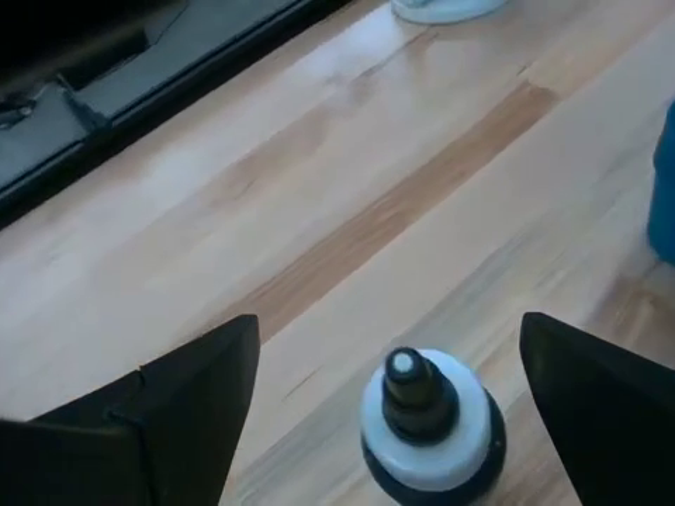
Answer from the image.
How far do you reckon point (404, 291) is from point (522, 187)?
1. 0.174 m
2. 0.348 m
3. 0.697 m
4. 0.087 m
4
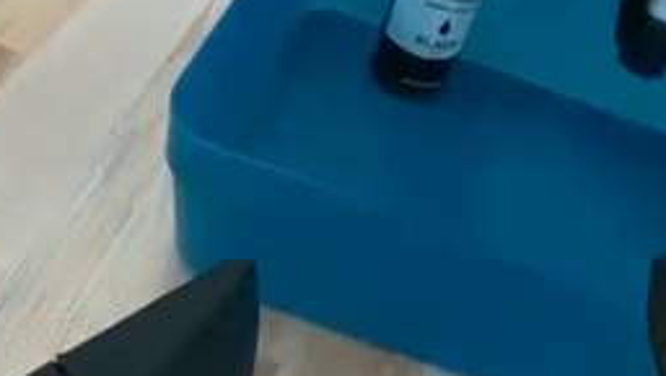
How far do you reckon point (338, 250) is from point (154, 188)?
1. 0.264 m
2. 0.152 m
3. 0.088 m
3
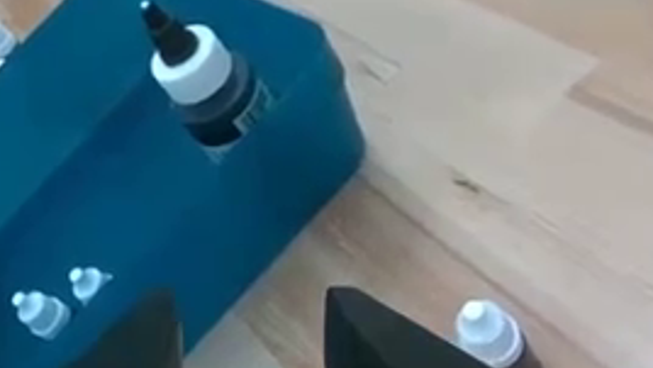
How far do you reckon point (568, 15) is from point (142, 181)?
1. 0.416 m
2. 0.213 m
2
